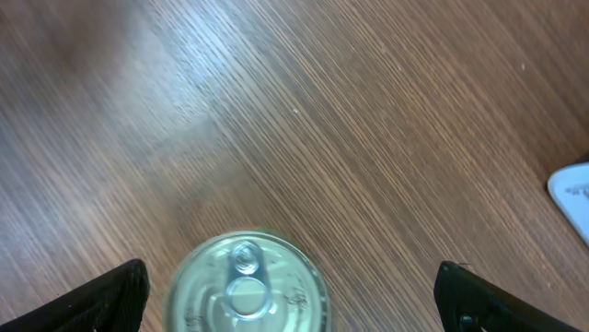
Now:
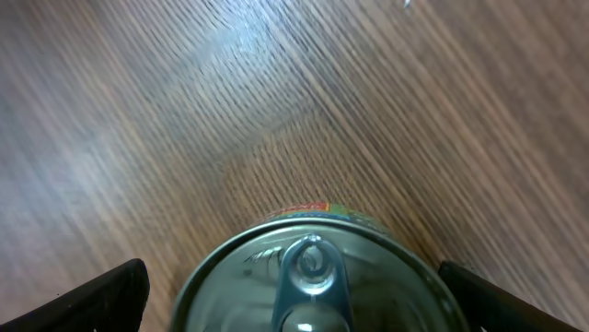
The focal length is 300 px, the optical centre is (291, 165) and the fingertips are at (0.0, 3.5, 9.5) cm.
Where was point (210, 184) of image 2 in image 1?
[179, 219]
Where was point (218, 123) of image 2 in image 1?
[184, 180]
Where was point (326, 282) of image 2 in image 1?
[253, 266]
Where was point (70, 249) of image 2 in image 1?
[74, 272]
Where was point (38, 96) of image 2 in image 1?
[54, 165]
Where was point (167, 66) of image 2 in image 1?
[150, 145]
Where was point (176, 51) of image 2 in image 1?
[156, 136]
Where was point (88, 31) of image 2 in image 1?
[94, 122]
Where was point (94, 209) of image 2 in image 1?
[95, 242]
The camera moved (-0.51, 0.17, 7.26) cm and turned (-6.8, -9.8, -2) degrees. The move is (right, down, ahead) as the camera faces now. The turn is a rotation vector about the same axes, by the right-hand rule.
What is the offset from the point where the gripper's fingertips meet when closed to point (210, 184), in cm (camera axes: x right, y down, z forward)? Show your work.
Same point in image 1: (179, 219)
Lens distortion: small
With the camera's turn undone = (179, 219) rotated by (6.8, 9.8, 2) degrees = (234, 178)
Shift in x = 234 - 210 = 24 px
Pixels from centre = 234 - 291 = -57 px
Depth = (focal length * move right - pixels from centre * move ahead) / shift = (300 * (-0.51) - (-57) * 7.26) / 24 = (-153 - (-413.82)) / 24 = 260.82 / 24 = 10.9 cm
Right of the camera = (x - centre x) * depth / focal length = (210 - 291) * 10.9 / 300 = -2.9 cm
Down from the camera = (y - centre y) * depth / focal length = (184 - 165) * 10.9 / 300 = 0.7 cm
Offset = (right, down, depth) - fingertips = (-2.9, 0.7, 10.9) - (0.0, 3.5, 9.5) = (-2.9, -2.8, 1.4) cm
Would the fingertips close on that exact spot? no
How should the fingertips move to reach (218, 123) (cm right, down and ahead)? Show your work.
Same point in image 1: (184, 180)
Lens distortion: small
With the camera's turn undone = (184, 180) rotated by (6.8, 9.8, 2) degrees = (239, 142)
Shift in x = 239 - 218 = 21 px
Pixels from centre = 239 - 291 = -52 px
Depth = (focal length * move right - pixels from centre * move ahead) / shift = (300 * (-0.51) - (-52) * 7.26) / 21 = (-153 - (-377.52)) / 21 = 224.52 / 21 = 10.7 cm
Right of the camera = (x - centre x) * depth / focal length = (218 - 291) * 10.7 / 300 = -2.6 cm
Down from the camera = (y - centre y) * depth / focal length = (123 - 165) * 10.7 / 300 = -1.5 cm
Offset = (right, down, depth) - fingertips = (-2.6, -1.5, 10.7) - (0.0, 3.5, 9.5) = (-2.6, -5.0, 1.2) cm
Would the fingertips close on that exact spot? no
